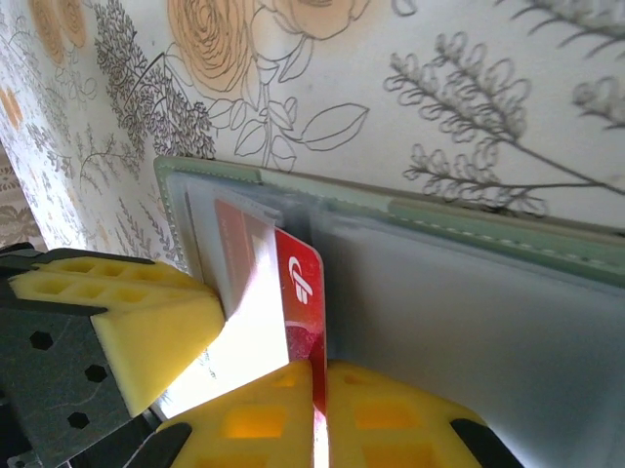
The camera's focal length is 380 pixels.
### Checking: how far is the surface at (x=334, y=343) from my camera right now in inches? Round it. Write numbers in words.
Four inches

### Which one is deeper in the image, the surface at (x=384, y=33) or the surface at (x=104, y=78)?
The surface at (x=104, y=78)

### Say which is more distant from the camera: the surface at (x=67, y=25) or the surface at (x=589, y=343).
The surface at (x=67, y=25)

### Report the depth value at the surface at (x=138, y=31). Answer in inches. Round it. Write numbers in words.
Five inches

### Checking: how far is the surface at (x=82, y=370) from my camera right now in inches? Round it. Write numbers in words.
Four inches

